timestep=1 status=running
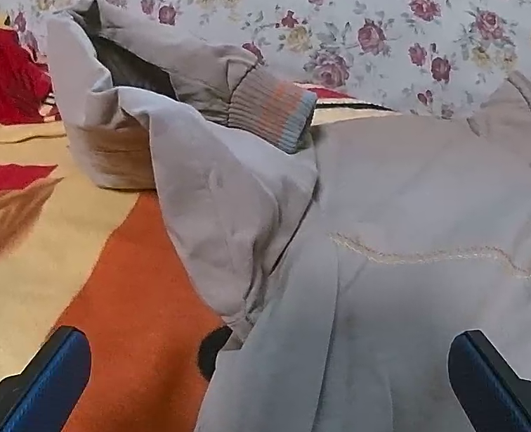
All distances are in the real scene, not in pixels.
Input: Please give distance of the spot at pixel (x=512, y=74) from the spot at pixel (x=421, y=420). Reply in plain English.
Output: My estimate is 30.7 centimetres.
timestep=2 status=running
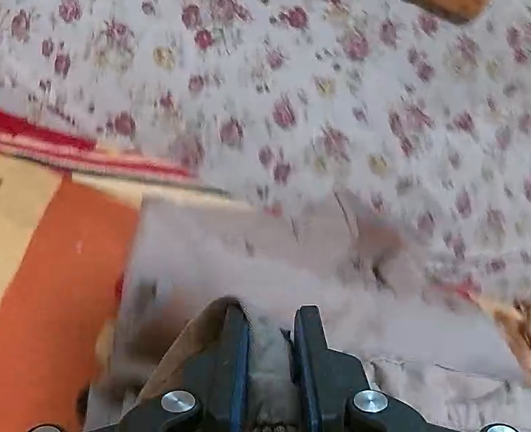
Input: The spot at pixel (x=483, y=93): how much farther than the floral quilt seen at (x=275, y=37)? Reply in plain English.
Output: The spot at pixel (x=483, y=93) is 6.6 centimetres farther back.
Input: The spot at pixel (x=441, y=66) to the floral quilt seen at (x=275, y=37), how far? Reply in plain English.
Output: It's about 20.9 centimetres.
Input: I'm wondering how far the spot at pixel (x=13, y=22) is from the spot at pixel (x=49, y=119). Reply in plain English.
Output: Just about 11.6 centimetres.
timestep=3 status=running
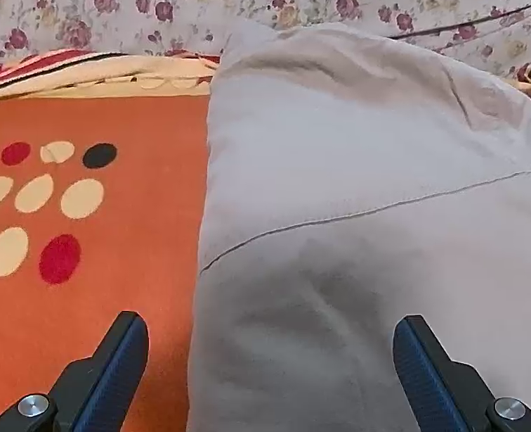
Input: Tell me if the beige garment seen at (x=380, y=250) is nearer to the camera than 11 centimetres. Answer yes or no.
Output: No.
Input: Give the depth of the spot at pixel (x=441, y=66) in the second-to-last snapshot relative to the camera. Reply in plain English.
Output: Close to 47.7 centimetres.
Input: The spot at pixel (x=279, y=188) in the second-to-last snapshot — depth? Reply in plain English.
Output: Depth: 46.6 centimetres.
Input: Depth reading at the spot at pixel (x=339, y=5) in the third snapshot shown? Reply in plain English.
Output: Maybe 42.4 centimetres.
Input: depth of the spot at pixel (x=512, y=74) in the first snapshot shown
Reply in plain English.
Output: The spot at pixel (x=512, y=74) in the first snapshot shown sits about 32.1 centimetres away.
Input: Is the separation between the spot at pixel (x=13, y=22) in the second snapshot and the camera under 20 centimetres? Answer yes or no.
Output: No.
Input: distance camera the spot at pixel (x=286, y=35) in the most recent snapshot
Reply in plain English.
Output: 26.8 centimetres.
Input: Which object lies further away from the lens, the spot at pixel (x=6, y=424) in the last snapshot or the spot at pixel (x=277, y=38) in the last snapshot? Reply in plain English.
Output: The spot at pixel (x=277, y=38) in the last snapshot is further.
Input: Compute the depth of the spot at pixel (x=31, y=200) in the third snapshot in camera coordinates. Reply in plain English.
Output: Somewhere near 27.4 centimetres.
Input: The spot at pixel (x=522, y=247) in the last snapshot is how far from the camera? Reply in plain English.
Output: It's 17.1 centimetres away.
